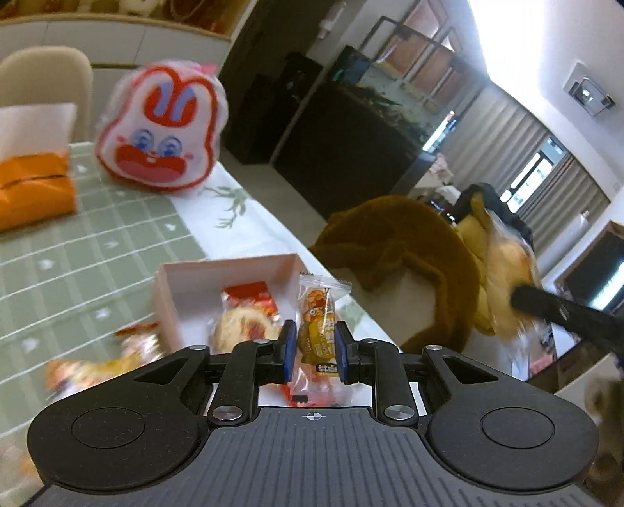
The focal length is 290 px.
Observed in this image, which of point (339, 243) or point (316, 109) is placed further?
point (316, 109)

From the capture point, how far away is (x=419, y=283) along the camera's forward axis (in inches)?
28.30

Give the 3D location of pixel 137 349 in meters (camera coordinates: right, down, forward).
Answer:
(-0.173, 0.089, 0.241)

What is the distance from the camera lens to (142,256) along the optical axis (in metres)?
0.341

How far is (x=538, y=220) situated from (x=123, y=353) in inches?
191.00

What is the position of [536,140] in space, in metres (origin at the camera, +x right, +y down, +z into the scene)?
(3.351, -1.779, 3.179)

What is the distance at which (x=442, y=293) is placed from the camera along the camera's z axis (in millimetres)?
651

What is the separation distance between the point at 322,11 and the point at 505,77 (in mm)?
2927

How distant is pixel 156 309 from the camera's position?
289 millimetres

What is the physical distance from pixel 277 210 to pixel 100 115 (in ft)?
4.572

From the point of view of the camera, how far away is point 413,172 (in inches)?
74.43

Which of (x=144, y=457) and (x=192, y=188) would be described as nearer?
(x=144, y=457)

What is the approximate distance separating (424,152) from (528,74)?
105.21 inches

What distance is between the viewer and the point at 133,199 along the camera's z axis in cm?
39.1

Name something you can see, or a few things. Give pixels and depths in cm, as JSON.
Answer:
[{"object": "counter", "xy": [98, 250], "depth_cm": 30.5}, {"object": "white box", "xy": [234, 273], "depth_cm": 36.0}, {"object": "narrow yellow snack packet", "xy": [317, 332], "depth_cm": 13.6}]

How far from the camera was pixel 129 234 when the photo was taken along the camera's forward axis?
349 millimetres

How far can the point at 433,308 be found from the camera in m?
0.675

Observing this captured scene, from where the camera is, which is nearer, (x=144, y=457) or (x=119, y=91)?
(x=144, y=457)
